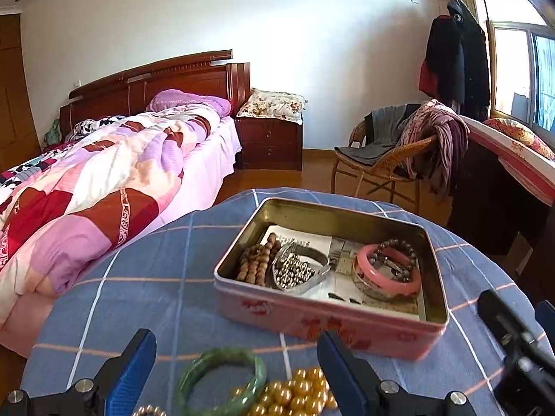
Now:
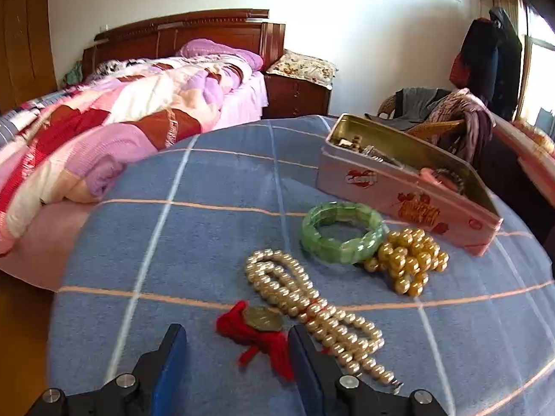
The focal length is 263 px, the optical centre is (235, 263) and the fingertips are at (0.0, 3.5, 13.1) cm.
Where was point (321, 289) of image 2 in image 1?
out of view
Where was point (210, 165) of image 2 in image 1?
[117, 300]
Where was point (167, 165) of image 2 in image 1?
[82, 302]
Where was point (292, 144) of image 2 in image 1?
[208, 250]
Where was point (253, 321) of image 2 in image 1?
out of view
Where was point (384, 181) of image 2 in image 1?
[281, 310]
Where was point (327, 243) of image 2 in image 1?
[191, 410]
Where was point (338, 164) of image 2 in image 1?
[230, 296]
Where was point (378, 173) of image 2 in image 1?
[273, 303]
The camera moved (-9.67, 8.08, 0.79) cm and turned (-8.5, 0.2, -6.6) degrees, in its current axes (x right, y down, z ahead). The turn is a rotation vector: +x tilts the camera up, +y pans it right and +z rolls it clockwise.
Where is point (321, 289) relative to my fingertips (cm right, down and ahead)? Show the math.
Same point in image 1: out of view, so can't triangulate
Depth ≈ 15.5 cm
Right of the camera = (x − centre x) × depth ÷ focal length = (321 − 235) × 15.5 ÷ 263 = 5.1 cm
Down from the camera = (y − centre y) × depth ÷ focal length = (289 − 263) × 15.5 ÷ 263 = 1.5 cm
From the fingertips = (right, down, depth) − fingertips = (5.1, 1.5, 15.5) − (0.0, 3.5, 13.1) = (5.1, -2.0, 2.4) cm
Between the fingers? no
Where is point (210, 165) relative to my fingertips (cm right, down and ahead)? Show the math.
Same point in image 1: (117, 300)
Lens distortion: too large to triangulate
Depth ≈ 24.0 cm
Right of the camera ≈ -2.5 cm
Down from the camera ≈ -9.5 cm
From the fingertips = (right, down, depth) − fingertips = (-2.5, -9.5, 24.0) − (0.0, 3.5, 13.1) = (-2.5, -13.0, 10.9) cm
Between the fingers? no
